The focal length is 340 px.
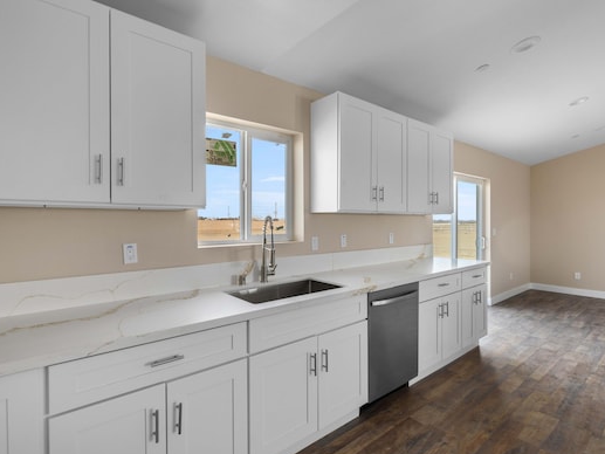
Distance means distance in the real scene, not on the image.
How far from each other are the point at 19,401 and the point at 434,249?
14.5 feet

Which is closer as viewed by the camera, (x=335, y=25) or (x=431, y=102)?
(x=335, y=25)

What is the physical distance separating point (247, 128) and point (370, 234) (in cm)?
161

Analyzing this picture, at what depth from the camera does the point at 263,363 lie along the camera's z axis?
5.79 feet

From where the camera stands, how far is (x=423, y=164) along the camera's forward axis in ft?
11.2

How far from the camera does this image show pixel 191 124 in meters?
1.84

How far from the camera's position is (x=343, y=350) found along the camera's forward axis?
86.1 inches

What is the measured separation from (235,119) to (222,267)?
1.04 meters

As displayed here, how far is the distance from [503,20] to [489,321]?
11.9 feet

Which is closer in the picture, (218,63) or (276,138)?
(218,63)

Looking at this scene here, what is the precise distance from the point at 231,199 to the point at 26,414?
168 cm

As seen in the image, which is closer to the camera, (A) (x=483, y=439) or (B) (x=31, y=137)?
(B) (x=31, y=137)

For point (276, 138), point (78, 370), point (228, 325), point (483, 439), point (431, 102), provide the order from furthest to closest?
point (431, 102) → point (276, 138) → point (483, 439) → point (228, 325) → point (78, 370)

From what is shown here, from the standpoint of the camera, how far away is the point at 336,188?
269 cm

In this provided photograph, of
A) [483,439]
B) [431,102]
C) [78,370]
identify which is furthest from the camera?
[431,102]

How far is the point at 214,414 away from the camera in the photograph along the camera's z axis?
1.57m

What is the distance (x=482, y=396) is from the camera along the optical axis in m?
2.70

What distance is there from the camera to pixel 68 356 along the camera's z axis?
1189mm

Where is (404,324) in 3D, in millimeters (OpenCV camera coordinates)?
(772, 744, 2627)

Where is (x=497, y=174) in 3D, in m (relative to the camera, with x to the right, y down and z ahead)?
(3.17, -0.84, 5.67)

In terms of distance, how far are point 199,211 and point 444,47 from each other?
85.3 inches

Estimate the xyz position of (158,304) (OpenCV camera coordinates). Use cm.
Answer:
(-76, 41, 181)

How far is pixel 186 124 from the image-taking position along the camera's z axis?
1.83 meters
